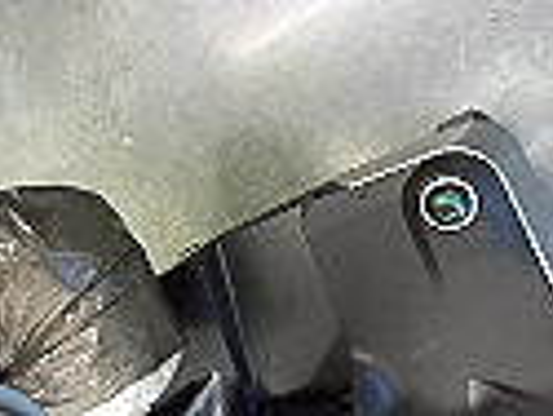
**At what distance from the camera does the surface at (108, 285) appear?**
Seen from the camera, the surface at (108, 285) lies at a depth of 46.7 centimeters.

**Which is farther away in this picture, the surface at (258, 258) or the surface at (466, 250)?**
In this photo, of the surface at (258, 258) and the surface at (466, 250), the more distant one is the surface at (258, 258).

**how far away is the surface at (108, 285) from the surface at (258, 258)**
distance from the surface at (258, 258) to the surface at (108, 285) is roughly 20.9 centimeters

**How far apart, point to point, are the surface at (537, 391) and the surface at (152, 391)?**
The estimated distance from the surface at (152, 391) to the surface at (537, 391) is 44.6 centimeters.

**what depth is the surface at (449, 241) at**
The surface at (449, 241) sits 39.5 centimeters from the camera.

